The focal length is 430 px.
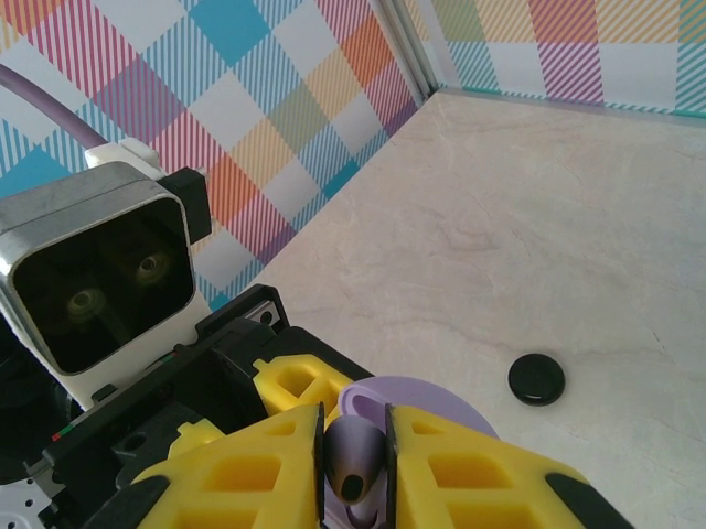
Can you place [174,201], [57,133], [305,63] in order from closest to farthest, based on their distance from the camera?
1. [174,201]
2. [57,133]
3. [305,63]

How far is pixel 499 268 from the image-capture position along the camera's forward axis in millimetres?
505

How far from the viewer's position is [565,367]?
40.5 cm

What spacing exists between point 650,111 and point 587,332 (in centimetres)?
32.4

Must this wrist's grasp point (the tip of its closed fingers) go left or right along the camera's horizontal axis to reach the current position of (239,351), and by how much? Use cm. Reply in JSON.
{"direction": "left", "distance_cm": 3.6}

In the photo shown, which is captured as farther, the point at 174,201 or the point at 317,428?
the point at 174,201

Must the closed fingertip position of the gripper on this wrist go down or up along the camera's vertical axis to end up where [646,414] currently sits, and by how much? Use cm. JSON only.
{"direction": "down", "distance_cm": 8.7}

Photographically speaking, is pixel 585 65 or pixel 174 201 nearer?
pixel 174 201

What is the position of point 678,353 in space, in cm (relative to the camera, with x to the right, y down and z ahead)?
(28.3, 7.5, 36.6)

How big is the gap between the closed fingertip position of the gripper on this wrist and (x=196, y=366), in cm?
6.7

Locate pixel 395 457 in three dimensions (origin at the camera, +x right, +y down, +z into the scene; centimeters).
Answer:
(0.8, 3.1, 7.0)

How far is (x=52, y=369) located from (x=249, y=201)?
2.138ft

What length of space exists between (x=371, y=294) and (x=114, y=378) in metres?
0.45

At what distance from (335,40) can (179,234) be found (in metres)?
0.71

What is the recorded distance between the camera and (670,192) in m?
0.46

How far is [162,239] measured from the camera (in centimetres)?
11.0

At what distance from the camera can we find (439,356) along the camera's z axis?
0.47 metres

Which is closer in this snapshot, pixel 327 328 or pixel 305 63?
pixel 327 328

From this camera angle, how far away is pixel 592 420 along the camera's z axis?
0.37 meters

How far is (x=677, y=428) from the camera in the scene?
33.7cm

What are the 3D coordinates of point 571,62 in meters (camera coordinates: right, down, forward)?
(0.303, -0.276, 0.581)

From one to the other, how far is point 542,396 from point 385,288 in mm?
242

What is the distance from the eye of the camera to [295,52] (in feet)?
2.25

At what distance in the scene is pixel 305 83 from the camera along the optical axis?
0.71 m

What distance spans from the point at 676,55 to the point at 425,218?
33.6 cm

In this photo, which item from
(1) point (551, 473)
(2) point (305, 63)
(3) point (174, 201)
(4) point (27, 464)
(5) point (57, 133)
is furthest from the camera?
(2) point (305, 63)

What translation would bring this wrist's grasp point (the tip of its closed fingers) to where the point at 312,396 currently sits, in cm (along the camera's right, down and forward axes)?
(-1.2, 0.3, 3.3)
